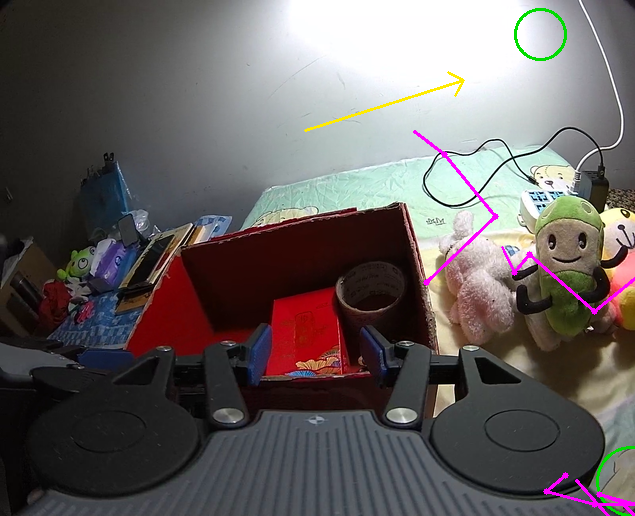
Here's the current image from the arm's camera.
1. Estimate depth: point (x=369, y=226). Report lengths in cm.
approximately 29.4cm
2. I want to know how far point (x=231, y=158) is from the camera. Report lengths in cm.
approximately 65.5cm
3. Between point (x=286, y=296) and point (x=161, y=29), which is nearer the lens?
point (x=286, y=296)
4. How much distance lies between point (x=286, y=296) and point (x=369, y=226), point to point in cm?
approximately 12.4cm
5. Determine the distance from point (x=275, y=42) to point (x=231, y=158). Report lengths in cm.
approximately 29.2cm
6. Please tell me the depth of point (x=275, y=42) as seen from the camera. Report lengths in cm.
approximately 47.0cm
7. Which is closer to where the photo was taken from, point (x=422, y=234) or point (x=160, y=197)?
point (x=422, y=234)
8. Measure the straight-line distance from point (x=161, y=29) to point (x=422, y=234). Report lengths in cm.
approximately 70.4cm
